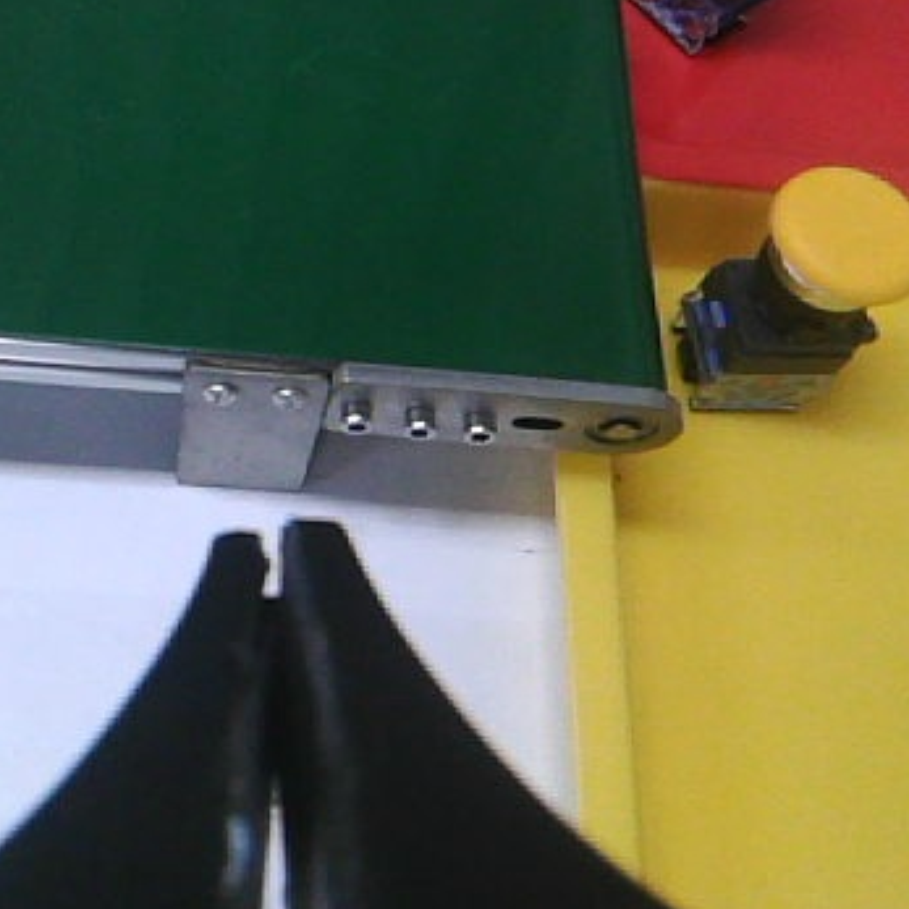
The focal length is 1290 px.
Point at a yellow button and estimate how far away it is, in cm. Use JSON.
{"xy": [852, 242], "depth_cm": 30.8}
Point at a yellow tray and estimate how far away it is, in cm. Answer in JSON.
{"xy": [852, 601], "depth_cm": 34.1}
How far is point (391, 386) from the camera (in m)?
0.284
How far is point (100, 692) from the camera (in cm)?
31.5
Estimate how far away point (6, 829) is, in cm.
29.7
